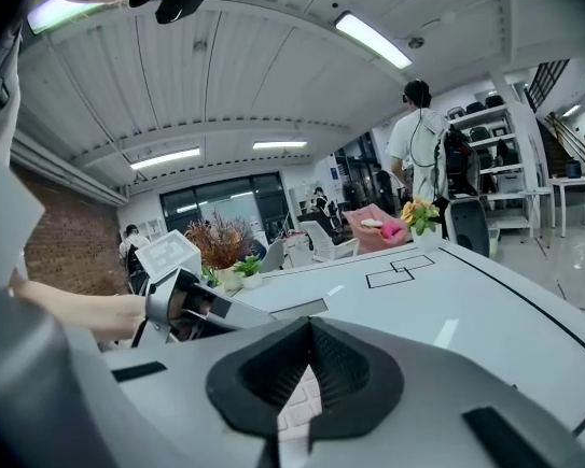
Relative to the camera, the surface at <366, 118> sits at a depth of 3.1 m.
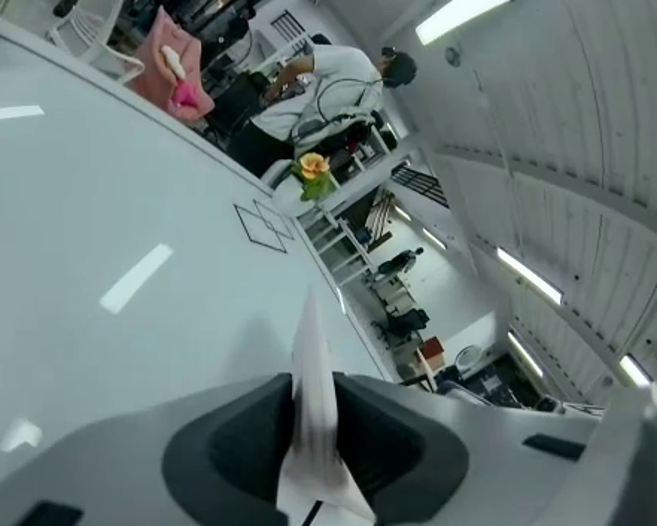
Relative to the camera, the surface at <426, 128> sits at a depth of 3.2 m.
